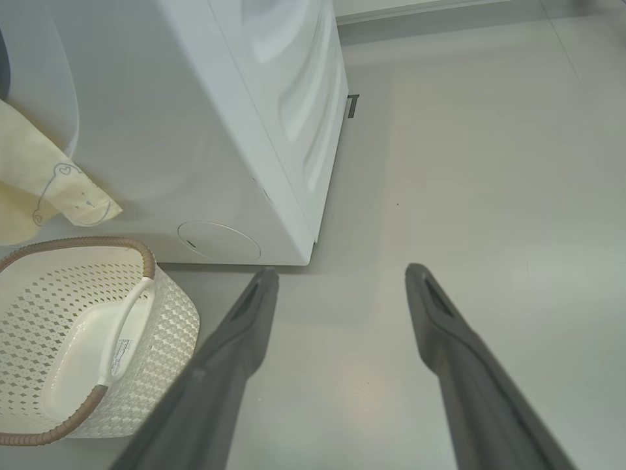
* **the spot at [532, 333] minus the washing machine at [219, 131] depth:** 7.7 centimetres
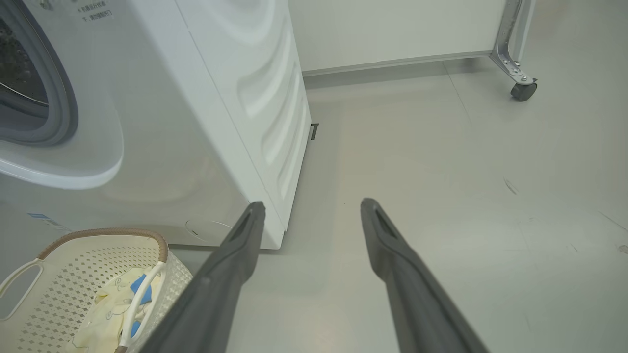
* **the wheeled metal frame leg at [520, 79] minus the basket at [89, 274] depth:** 16.6 centimetres
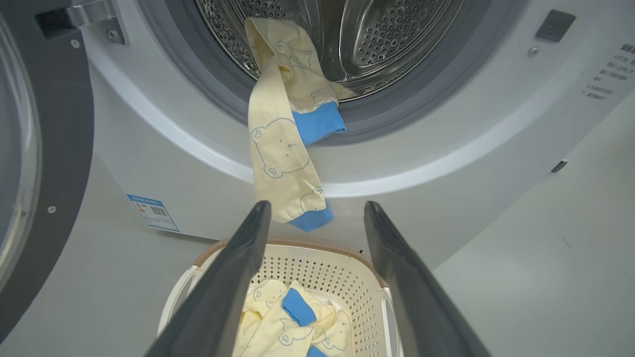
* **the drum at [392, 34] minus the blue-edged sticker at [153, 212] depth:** 9.1 centimetres
